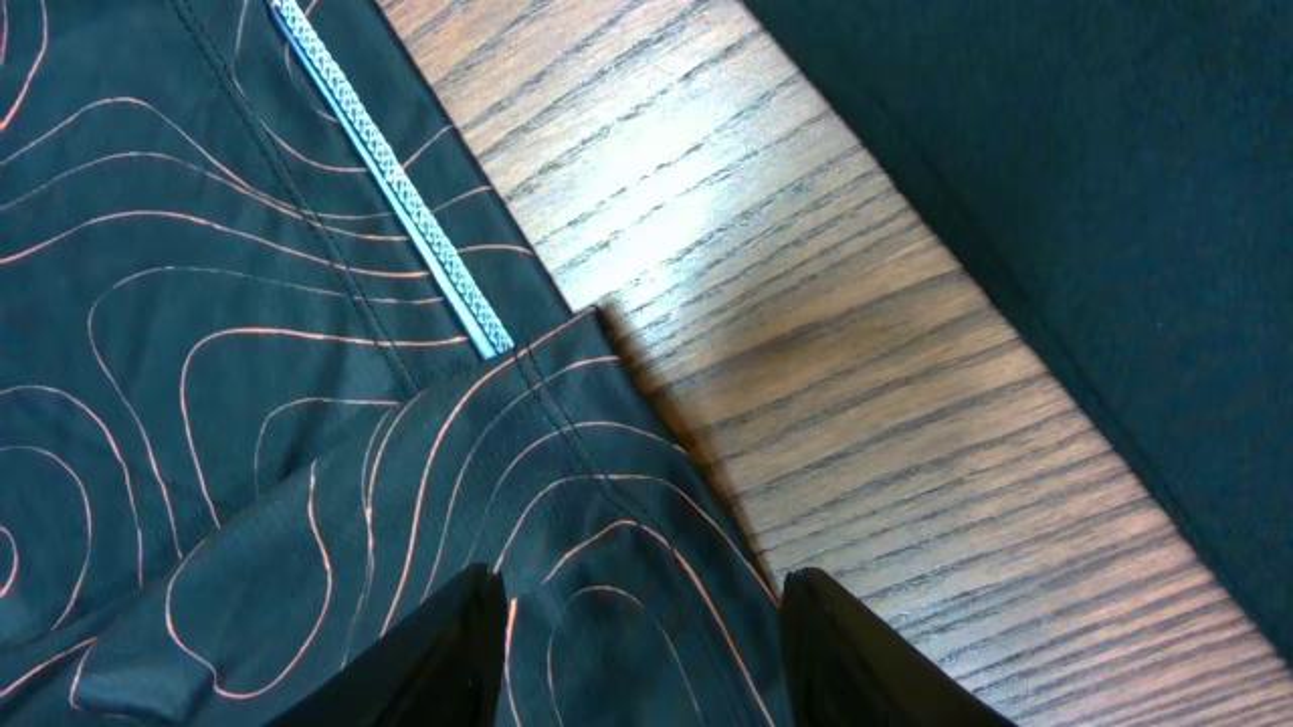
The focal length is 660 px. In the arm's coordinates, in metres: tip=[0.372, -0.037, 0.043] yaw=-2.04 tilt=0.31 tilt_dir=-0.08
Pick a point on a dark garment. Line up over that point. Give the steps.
Dark garment: at (1071, 122)
Where the gripper would land: (667, 491)
Offset right in the picture ≈ 0.075 m
Offset up in the picture ≈ 0.076 m
Picture right, in the arm's axes = (cos(yaw), sin(yaw)) = (cos(-2.04), sin(-2.04)) = (-0.452, -0.892)
Picture up, in the arm's axes = (-sin(yaw), cos(yaw)) = (0.892, -0.452)
Move = offset right × picture right + offset up × picture up = 0.075 × (-0.452, -0.892) + 0.076 × (0.892, -0.452) = (0.034, -0.101) m
Goal = tip + move = (0.372, -0.037) + (0.034, -0.101) = (0.406, -0.138) m
Length of the move = √(0.034² + (-0.101)²) = 0.107 m
Lined up already (within 0.02 m)? 0.107 ≥ 0.02, so no
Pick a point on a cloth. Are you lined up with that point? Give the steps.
Cloth: at (275, 455)
Where the gripper would land: (667, 491)
Offset right in the picture ≈ -0.095 m
Offset up in the picture ≈ 0.002 m
Picture right, in the arm's axes = (cos(yaw), sin(yaw)) = (cos(-2.04), sin(-2.04)) = (-0.452, -0.892)
Picture up, in the arm's axes = (-sin(yaw), cos(yaw)) = (0.892, -0.452)
Move = offset right × picture right + offset up × picture up = -0.095 × (-0.452, -0.892) + 0.002 × (0.892, -0.452) = (0.045, 0.084) m
Goal = tip + move = (0.372, -0.037) + (0.045, 0.084) = (0.417, 0.047) m
Length of the move = √(0.045² + 0.084²) = 0.095 m
Lined up (within 0.02 m)? 0.095 ≥ 0.02, so no
